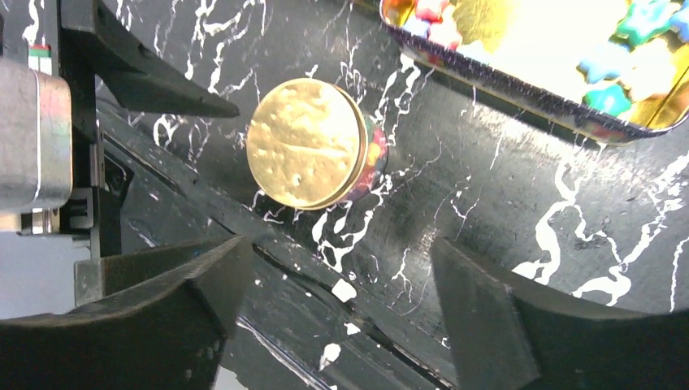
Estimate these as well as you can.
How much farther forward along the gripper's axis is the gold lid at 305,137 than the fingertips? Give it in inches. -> 3.6 in in the pointing direction.
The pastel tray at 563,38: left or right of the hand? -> Right, I think.
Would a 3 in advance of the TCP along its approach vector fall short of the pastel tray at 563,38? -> yes
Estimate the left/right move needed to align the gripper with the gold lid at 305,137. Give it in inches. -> About 0.9 in left, I think.
